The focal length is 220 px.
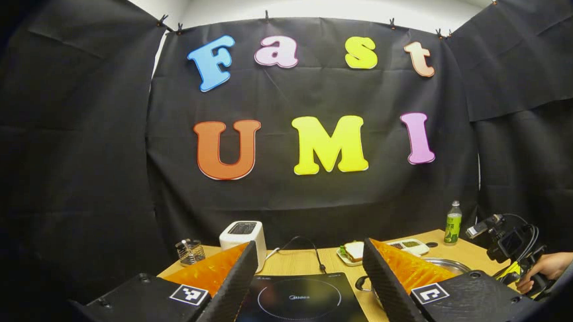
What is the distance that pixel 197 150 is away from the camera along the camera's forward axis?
0.961 meters

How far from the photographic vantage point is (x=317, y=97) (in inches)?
38.40

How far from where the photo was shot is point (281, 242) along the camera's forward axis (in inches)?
37.13

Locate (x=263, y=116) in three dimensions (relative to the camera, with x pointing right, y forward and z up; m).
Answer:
(-0.109, 0.974, 0.237)

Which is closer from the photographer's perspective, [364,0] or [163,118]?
[163,118]

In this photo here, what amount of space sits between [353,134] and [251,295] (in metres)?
0.861

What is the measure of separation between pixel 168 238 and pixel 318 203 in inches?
32.65

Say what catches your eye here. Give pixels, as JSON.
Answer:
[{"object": "cooktop", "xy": [301, 313]}]

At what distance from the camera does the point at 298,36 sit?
0.989 meters

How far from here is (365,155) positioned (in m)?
0.962

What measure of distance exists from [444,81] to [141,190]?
180.2 centimetres

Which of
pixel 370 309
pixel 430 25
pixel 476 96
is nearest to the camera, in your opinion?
pixel 370 309

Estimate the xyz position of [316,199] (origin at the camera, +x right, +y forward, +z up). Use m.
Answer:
(0.134, 0.952, -0.200)

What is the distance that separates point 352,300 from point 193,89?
1.177 metres

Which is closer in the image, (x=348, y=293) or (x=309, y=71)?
(x=348, y=293)

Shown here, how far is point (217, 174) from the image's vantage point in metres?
0.962

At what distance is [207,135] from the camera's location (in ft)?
3.149

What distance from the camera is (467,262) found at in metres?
0.434
